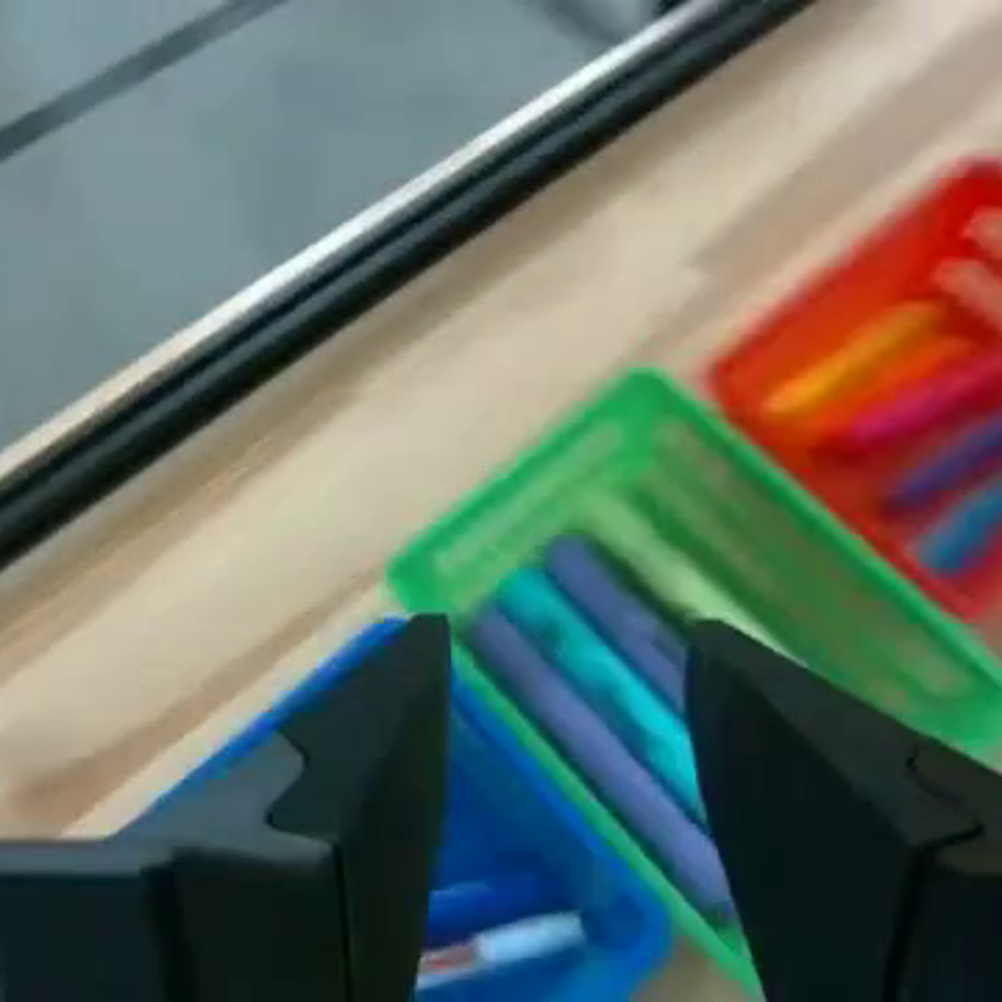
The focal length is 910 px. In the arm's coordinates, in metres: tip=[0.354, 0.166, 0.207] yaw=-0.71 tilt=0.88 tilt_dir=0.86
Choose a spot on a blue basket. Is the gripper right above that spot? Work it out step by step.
Blue basket: pixel (491, 830)
Going straight down, the gripper lands at: (534, 889)
Error right in the image ≈ -0.014 m
Error up in the image ≈ 0.017 m
Image right, in the arm's axes = (cos(yaw), sin(yaw)) = (cos(-0.71), sin(-0.71)) = (0.758, -0.652)
Image up, in the arm's axes = (-sin(yaw), cos(yaw)) = (0.652, 0.758)
Move = error right * image right + error up * image up = -0.014 * (0.758, -0.652) + 0.017 * (0.652, 0.758) = (0.000, 0.022) m
Goal = tip + move = (0.354, 0.166) + (0.000, 0.022) = (0.354, 0.188) m
Distance to move = sqrt(0.000^2 + 0.022^2) = 0.022 m
Lined up (within 0.02 m)? 0.022 >= 0.02, so no
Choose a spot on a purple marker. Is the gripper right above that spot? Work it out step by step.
Purple marker: pixel (571, 725)
Going straight down, the gripper lands at: (534, 889)
Error right in the image ≈ 0.011 m
Error up in the image ≈ 0.047 m
Image right, in the arm's axes = (cos(yaw), sin(yaw)) = (cos(-0.71), sin(-0.71)) = (0.758, -0.652)
Image up, in the arm's axes = (-sin(yaw), cos(yaw)) = (0.652, 0.758)
Move = error right * image right + error up * image up = 0.011 * (0.758, -0.652) + 0.047 * (0.652, 0.758) = (0.039, 0.028) m
Goal = tip + move = (0.354, 0.166) + (0.039, 0.028) = (0.393, 0.194) m
Distance to move = sqrt(0.039^2 + 0.028^2) = 0.048 m
Lined up (within 0.02 m)? 0.048 >= 0.02, so no
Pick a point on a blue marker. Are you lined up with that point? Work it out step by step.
Blue marker: pixel (961, 533)
Going straight down, the gripper lands at: (534, 889)
Error right in the image ≈ 0.153 m
Error up in the image ≈ 0.117 m
Image right, in the arm's axes = (cos(yaw), sin(yaw)) = (cos(-0.71), sin(-0.71)) = (0.758, -0.652)
Image up, in the arm's axes = (-sin(yaw), cos(yaw)) = (0.652, 0.758)
Move = error right * image right + error up * image up = 0.153 * (0.758, -0.652) + 0.117 * (0.652, 0.758) = (0.192, -0.011) m
Goal = tip + move = (0.354, 0.166) + (0.192, -0.011) = (0.546, 0.155) m
Distance to move = sqrt(0.192^2 + (-0.011)^2) = 0.192 m
Lined up (within 0.02 m)? 0.192 >= 0.02, so no
